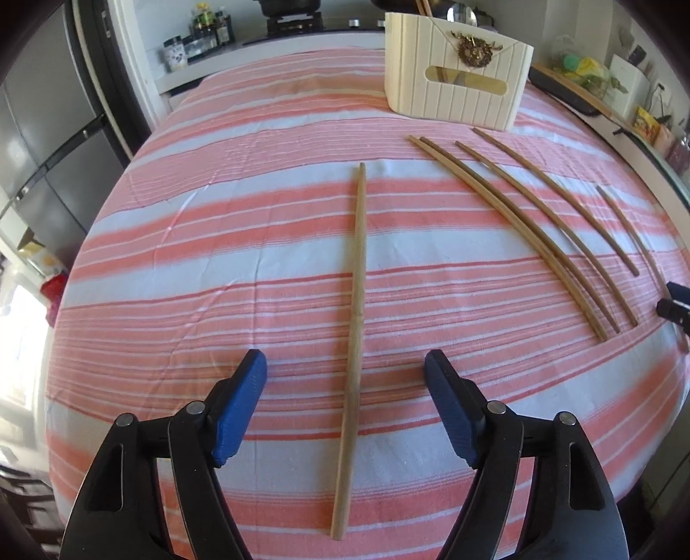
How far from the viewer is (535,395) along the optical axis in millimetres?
102

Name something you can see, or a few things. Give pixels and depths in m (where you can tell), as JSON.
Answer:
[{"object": "steel fridge", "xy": [47, 119]}, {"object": "white ribbed utensil box", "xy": [457, 73], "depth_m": 0.190}]

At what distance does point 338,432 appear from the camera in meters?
0.102

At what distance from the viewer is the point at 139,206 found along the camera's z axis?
19.2 cm

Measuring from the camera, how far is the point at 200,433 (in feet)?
0.195

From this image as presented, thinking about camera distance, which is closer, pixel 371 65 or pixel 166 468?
pixel 166 468

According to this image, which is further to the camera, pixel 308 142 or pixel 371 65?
pixel 371 65

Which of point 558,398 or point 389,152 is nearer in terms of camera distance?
point 558,398

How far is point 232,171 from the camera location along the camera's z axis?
0.661 feet

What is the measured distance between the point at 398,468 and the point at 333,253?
0.117 metres

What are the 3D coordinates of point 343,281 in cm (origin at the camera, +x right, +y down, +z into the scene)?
(0.0, -0.2, 14.2)

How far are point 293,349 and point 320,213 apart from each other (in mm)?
90

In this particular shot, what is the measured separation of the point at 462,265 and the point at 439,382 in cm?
7.8

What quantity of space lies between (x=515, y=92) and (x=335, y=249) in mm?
278

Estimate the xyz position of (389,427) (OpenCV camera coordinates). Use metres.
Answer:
(0.020, 0.062, 0.103)

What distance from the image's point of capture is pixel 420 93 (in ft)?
0.721

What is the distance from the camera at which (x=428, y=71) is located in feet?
0.644

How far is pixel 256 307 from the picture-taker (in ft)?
0.444
